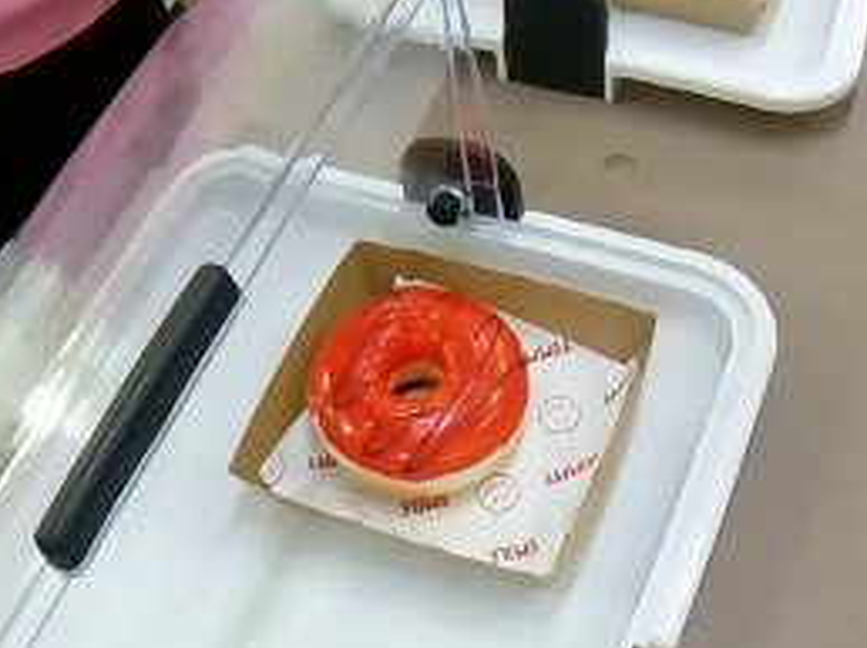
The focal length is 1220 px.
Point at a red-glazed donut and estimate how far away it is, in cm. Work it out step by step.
Pixel: (421, 381)
Edge pixels: (346, 465), (496, 316)
Apparent size = sqrt((496 - 346)**2 + (465 - 316)**2) = 211 px
Physical size ~ 9.0 cm
Depth = focal length * physical size / apparent size = 1220 * 9.0 / 211 = 52.0 cm
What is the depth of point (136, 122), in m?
0.404
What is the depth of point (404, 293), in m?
0.521
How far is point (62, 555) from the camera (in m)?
0.302
